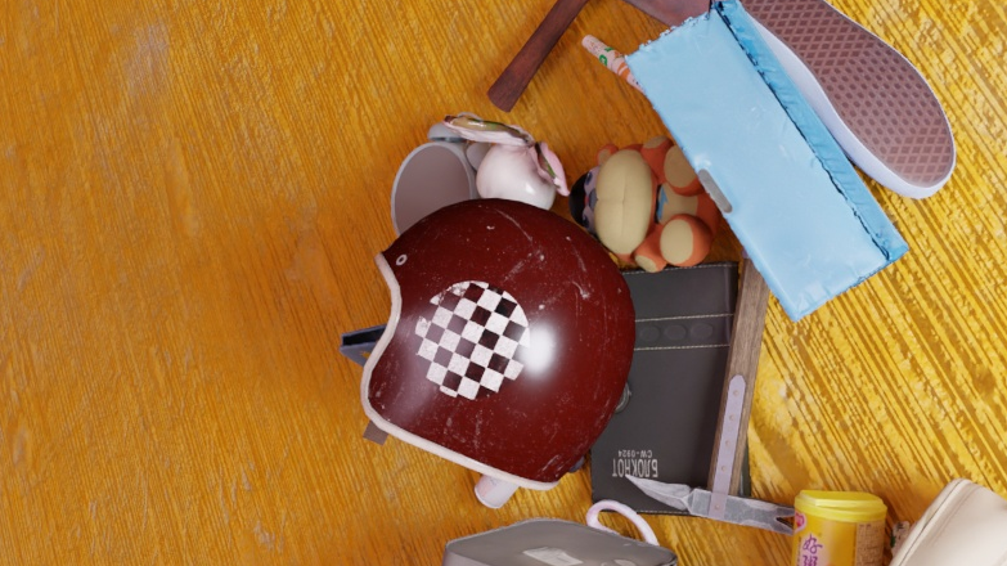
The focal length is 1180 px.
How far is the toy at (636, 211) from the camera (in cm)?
99.1
